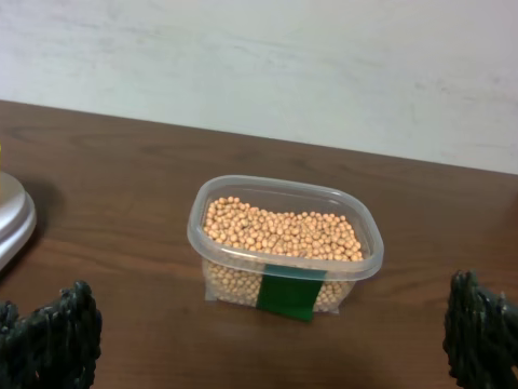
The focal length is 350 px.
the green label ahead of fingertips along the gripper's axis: 15 centimetres
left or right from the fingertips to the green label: Right
